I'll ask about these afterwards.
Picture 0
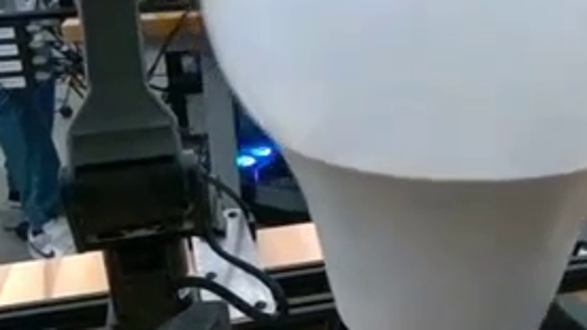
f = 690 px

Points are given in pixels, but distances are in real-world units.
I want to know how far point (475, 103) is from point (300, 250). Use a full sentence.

A string stretched from point (475, 103) to point (300, 250) would measure 55.5 centimetres.

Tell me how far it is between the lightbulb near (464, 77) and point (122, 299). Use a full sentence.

The actual distance between the lightbulb near (464, 77) and point (122, 299) is close to 43.2 centimetres.

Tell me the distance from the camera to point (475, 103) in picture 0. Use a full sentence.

Relative to the camera, point (475, 103) in picture 0 sits at a depth of 6.3 centimetres.

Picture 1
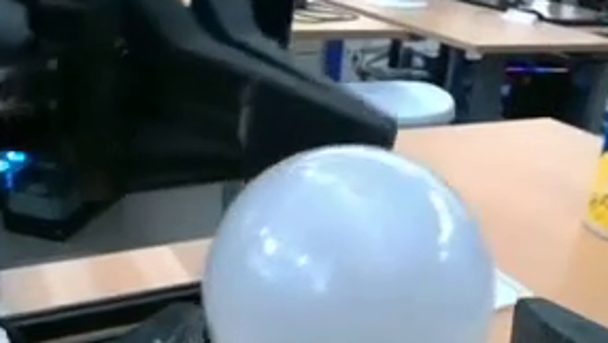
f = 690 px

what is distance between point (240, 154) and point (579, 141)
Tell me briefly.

The distance separating point (240, 154) and point (579, 141) is roughly 121.6 centimetres.

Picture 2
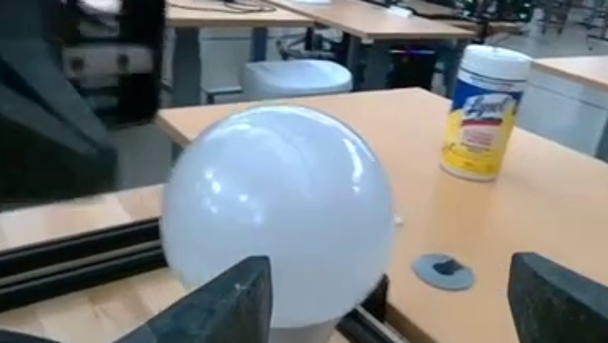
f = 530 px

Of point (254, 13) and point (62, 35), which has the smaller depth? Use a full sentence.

Between point (254, 13) and point (62, 35), the one more in the foreground is point (62, 35).

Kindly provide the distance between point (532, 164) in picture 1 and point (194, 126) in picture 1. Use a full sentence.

Point (532, 164) in picture 1 and point (194, 126) in picture 1 sit about 101.3 centimetres from each other.

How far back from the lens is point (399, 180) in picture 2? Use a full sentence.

Point (399, 180) in picture 2 lies at roughly 85.1 centimetres from the camera.

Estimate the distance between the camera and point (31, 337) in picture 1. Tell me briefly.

Point (31, 337) in picture 1 sits 53.8 centimetres from the camera.

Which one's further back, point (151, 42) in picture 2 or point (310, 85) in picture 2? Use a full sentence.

Comparing point (151, 42) in picture 2 with point (310, 85) in picture 2, the object at greater depth is point (310, 85) in picture 2.

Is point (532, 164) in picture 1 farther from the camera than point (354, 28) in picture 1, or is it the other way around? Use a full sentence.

Out of point (532, 164) in picture 1 and point (354, 28) in picture 1, the one further from the camera is point (354, 28) in picture 1.

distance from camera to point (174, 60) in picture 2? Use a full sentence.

Along the camera's viewing axis, point (174, 60) in picture 2 is 199.6 centimetres out.

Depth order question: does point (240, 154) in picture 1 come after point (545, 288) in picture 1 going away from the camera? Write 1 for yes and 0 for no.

0

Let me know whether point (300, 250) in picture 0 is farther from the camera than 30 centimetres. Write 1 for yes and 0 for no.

1

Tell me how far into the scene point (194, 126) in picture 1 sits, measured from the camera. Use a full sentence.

The camera is separated from point (194, 126) in picture 1 by 18.1 centimetres.

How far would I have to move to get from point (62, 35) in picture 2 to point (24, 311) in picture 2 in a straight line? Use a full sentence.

Taking depth into account, point (62, 35) in picture 2 and point (24, 311) in picture 2 are 38.5 centimetres apart.

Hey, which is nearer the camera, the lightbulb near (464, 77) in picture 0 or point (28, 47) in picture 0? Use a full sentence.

Between the lightbulb near (464, 77) in picture 0 and point (28, 47) in picture 0, the one more in the foreground is the lightbulb near (464, 77) in picture 0.

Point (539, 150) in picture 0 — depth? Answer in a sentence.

The distance between the camera and point (539, 150) in picture 0 comes out to 6.5 centimetres.

